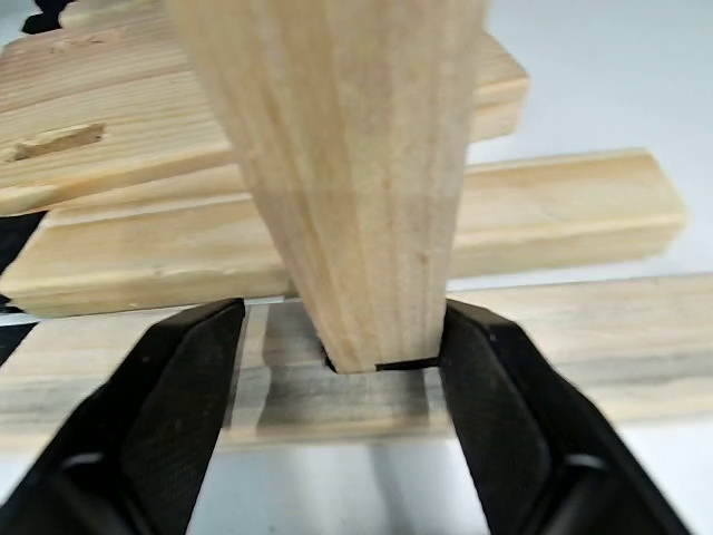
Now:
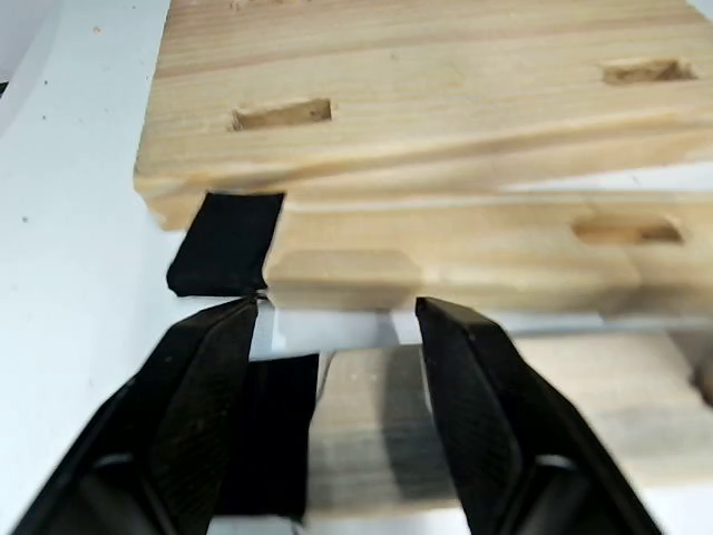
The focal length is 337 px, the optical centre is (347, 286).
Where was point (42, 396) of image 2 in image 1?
out of view
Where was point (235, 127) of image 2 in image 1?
[18, 157]
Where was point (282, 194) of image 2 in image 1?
[44, 212]
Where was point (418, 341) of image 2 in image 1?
hidden
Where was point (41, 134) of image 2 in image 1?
out of view
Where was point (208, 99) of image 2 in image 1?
[2, 136]
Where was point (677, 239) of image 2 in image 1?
moved
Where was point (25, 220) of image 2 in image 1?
out of view
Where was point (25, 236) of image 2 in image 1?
out of view
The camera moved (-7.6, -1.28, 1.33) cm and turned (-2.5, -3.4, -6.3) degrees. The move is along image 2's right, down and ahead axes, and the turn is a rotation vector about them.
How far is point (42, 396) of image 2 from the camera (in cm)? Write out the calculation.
Match in image 1: out of view, so can't triangulate
Estimated depth ≈ 10.3 cm
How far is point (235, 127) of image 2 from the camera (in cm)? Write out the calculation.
Match in image 1: (18, 157)
Lens distortion: small
With the camera's turn undone = (18, 157) rotated by (2.5, 3.4, 6.3) degrees = (65, 114)
Disparity in x = 65 − 235 = -170 px
Pixels from centre = 65 − 347 = -282 px
Depth = (focal length × move right − pixels from centre × move ahead) ÷ disparity = (337 × (-7.6) − (-282) × 1.33) ÷ (-170) = (-2561.2 − (-375.06)) ÷ (-170) = -2186.14 ÷ (-170) = 12.9 cm
